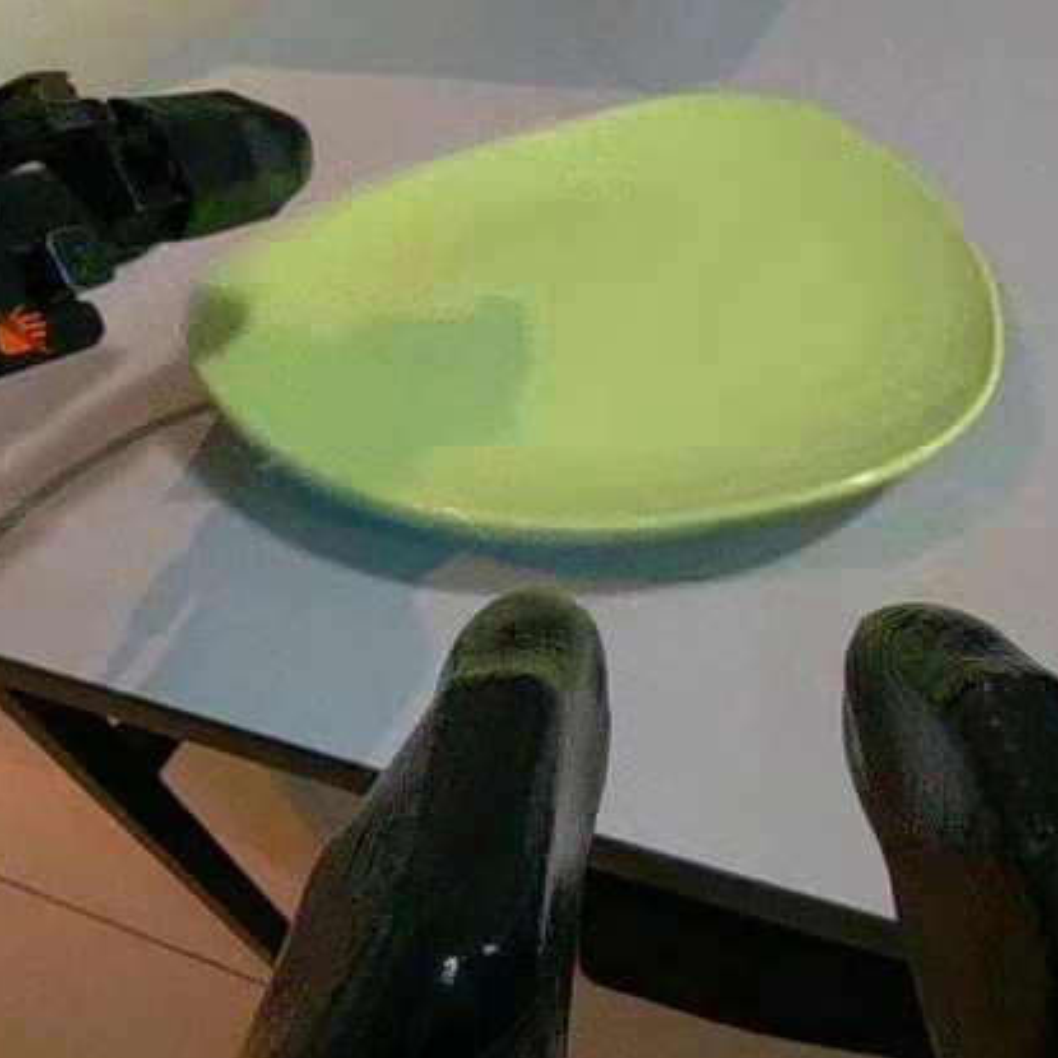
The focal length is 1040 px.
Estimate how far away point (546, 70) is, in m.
0.417
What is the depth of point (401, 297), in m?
0.312
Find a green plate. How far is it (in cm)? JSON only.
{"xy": [498, 365], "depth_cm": 28.7}
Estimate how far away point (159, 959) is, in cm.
89.5
